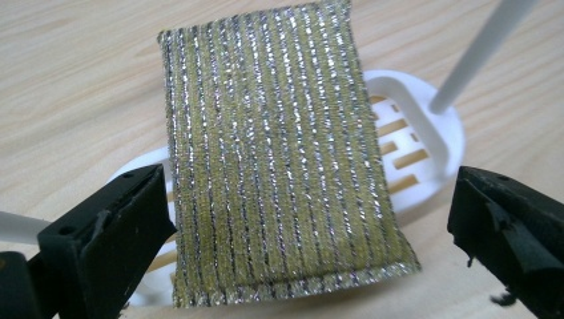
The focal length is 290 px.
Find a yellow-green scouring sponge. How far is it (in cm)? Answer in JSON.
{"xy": [280, 153], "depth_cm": 11.5}
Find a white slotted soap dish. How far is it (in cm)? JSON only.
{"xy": [426, 142], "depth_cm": 13.1}
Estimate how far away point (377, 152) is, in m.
0.111
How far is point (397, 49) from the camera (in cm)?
17.0
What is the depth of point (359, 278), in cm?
10.0
